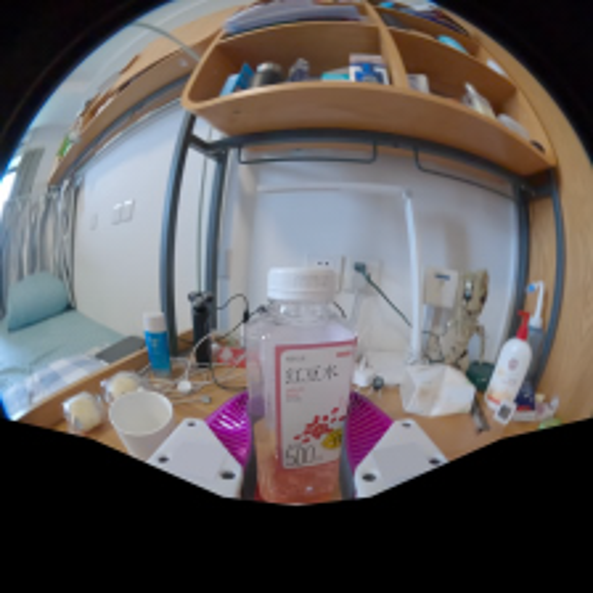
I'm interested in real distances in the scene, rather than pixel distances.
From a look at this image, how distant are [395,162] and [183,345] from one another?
66.6cm

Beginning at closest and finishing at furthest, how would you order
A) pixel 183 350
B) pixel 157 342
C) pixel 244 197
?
pixel 157 342, pixel 183 350, pixel 244 197

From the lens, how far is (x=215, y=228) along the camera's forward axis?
53.4cm

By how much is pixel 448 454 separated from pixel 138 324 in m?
0.999

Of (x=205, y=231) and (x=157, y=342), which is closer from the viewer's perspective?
(x=157, y=342)

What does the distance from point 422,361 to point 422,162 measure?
461 mm

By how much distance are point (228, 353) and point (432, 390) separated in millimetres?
428

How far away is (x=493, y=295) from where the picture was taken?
17.40 inches

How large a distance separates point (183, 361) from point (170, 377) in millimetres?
62

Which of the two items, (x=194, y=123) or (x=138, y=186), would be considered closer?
(x=194, y=123)

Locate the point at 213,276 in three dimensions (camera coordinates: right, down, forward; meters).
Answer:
(-0.215, -0.049, 0.566)

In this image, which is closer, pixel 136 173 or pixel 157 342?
pixel 157 342

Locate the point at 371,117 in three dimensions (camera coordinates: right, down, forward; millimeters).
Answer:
(133, -318, 303)

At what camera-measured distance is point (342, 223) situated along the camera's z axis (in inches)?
20.14

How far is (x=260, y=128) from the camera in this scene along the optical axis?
1.286 feet

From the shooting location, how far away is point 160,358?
347mm

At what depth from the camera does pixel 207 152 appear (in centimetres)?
44.3

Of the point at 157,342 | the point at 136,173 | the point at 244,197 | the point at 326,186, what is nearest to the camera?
the point at 157,342

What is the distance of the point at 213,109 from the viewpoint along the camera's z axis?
0.293 m

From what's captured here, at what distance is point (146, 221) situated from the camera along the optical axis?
0.668m

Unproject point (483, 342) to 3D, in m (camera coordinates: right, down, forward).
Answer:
(0.374, 0.095, 0.344)

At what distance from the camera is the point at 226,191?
55.9 centimetres

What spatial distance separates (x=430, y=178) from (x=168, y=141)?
0.867 metres
